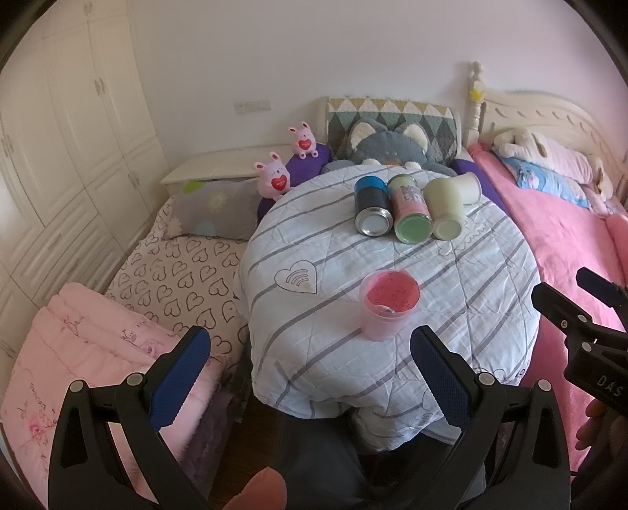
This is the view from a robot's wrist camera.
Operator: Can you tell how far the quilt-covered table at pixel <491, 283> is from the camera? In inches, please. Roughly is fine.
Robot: Approx. 12 in.
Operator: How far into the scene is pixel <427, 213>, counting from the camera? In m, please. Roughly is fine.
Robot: Approx. 0.35 m.
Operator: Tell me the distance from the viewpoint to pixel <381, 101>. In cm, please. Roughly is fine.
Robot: Approx. 101 cm.
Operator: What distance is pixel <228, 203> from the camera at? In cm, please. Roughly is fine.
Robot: Approx. 109 cm.
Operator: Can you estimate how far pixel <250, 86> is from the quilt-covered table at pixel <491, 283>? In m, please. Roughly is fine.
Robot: Approx. 1.54 m.
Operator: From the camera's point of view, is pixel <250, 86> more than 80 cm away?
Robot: Yes.
